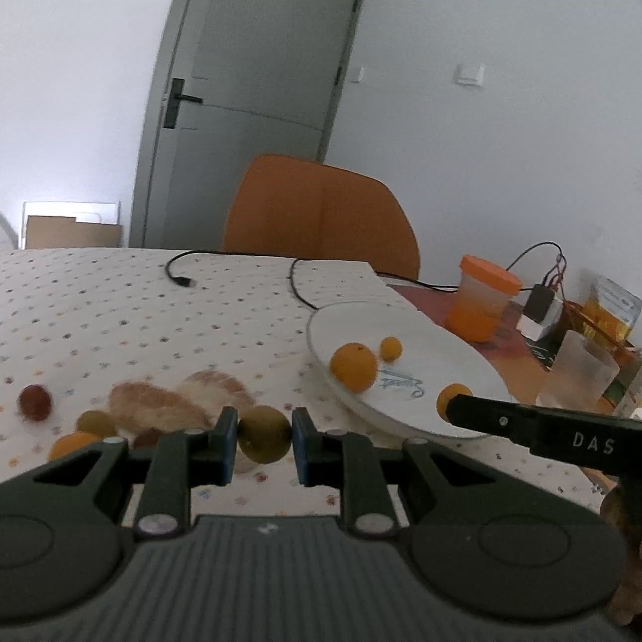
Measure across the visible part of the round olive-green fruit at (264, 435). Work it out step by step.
Real span ≈ 2.4 cm
Edge pixels: (264, 406), (264, 464)
Span in pixels = 464 − 406 = 58 px
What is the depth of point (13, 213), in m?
1.279
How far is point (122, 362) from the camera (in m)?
0.273
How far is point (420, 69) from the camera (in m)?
1.017
